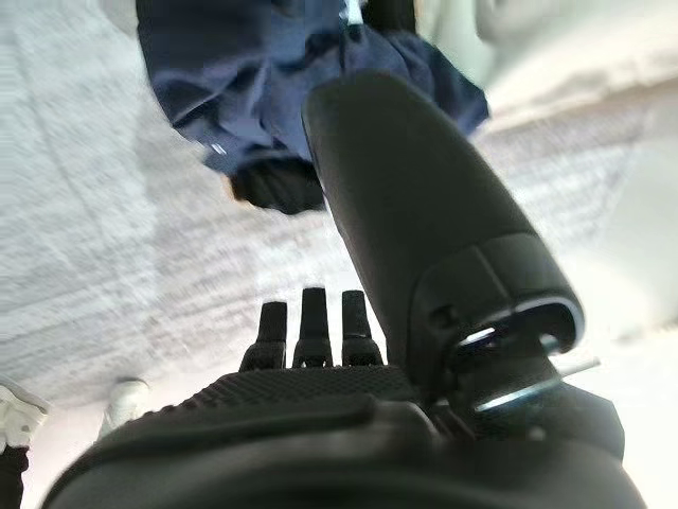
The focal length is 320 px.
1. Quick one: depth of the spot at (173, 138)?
~31.9 inches
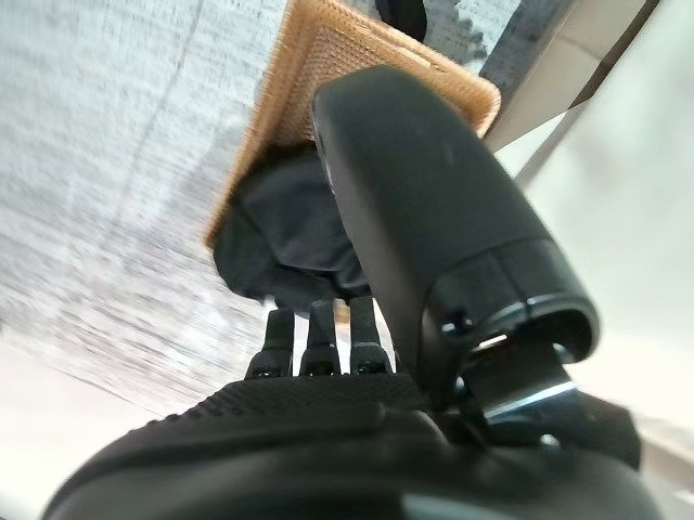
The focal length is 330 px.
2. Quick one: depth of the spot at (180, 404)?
~46.9 inches
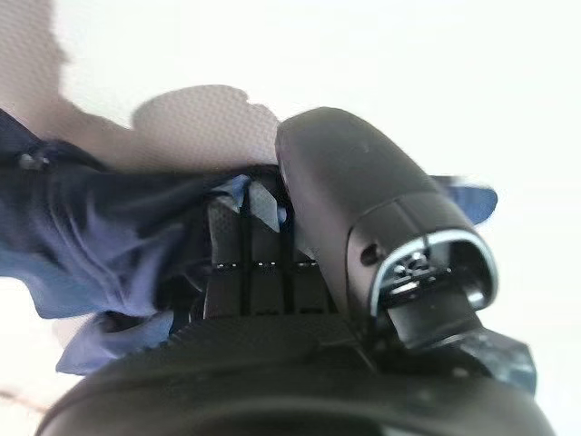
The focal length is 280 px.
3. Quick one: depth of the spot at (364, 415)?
~1.6 inches
